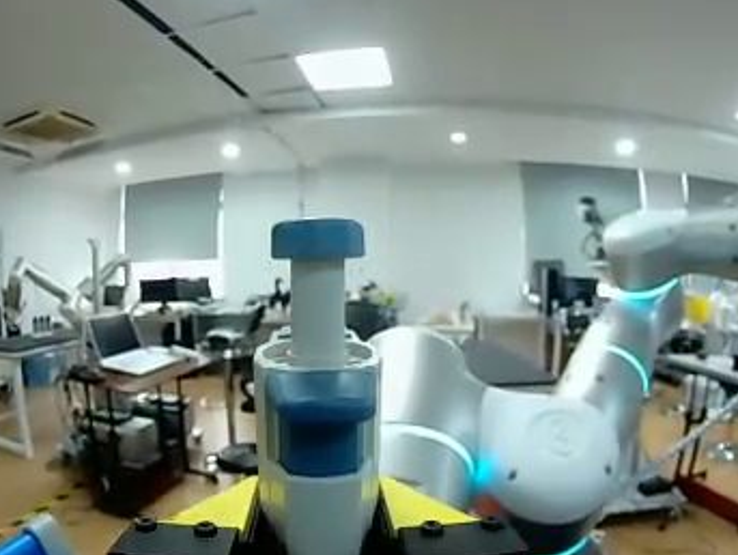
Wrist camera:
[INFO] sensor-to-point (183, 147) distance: 4.28 m
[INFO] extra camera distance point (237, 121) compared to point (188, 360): 1.66 m
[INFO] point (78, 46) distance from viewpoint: 2.12 m
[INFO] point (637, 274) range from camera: 0.50 m
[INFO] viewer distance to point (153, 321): 5.08 m
